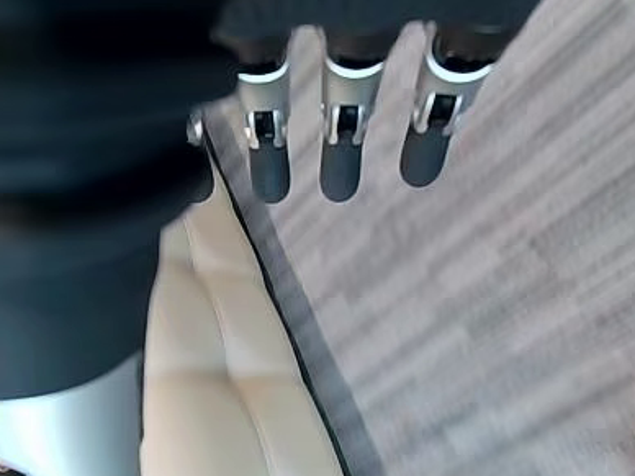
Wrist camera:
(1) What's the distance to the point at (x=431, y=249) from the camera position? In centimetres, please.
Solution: approximately 74.6 cm
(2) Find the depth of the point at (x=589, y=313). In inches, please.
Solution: approximately 24.1 in
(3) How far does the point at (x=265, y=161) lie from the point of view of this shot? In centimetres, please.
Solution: approximately 17.5 cm
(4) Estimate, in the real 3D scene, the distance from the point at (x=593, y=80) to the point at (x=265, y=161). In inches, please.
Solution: approximately 24.4 in
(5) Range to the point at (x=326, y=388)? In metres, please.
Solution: approximately 0.777 m
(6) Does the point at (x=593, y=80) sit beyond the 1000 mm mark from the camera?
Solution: nope
